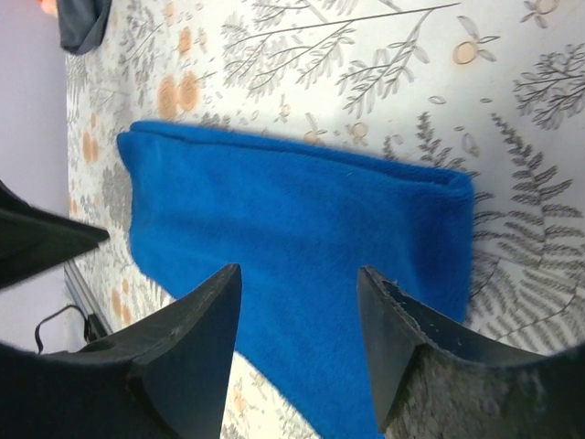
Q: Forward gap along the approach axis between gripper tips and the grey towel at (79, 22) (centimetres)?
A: 36.7 cm
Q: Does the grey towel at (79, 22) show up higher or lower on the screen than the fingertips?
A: Higher
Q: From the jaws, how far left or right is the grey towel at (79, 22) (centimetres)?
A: 24.6 cm to the left
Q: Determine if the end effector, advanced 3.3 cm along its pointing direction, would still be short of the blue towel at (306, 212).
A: Yes
